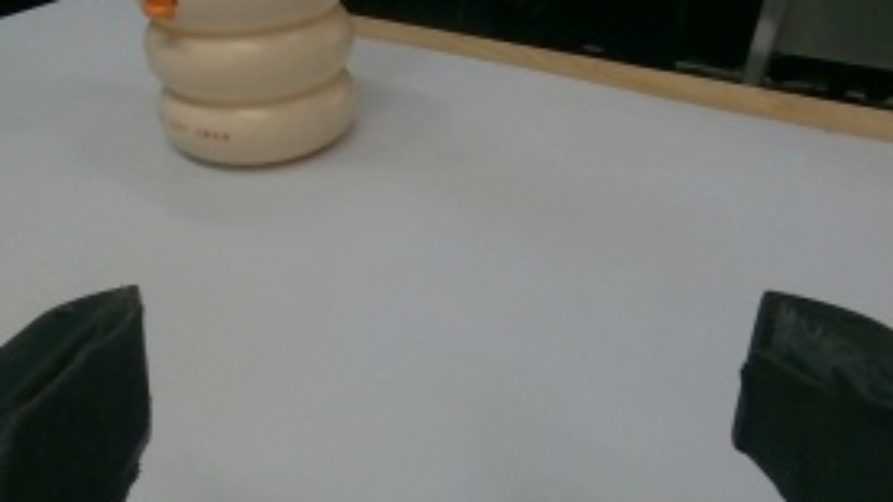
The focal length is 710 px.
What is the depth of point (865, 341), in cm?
7.3
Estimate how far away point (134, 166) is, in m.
0.355
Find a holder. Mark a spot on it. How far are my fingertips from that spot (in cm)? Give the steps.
Where the fingertips would meet: pixel (426, 328), depth ≈ 11.2 cm
Holder: pixel (247, 37), depth ≈ 30.9 cm
Ahead = object depth - fingertip depth = 30.9 - 11.2 = 19.7 cm
Right of the fingertips ≈ -6.3 cm
Down from the fingertips ≈ -11.7 cm
Total distance = √(ahead² + right² + down²) = √(19.7² + (-6.3)² + (-11.7)²) = 23.8 cm
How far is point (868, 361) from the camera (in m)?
0.070
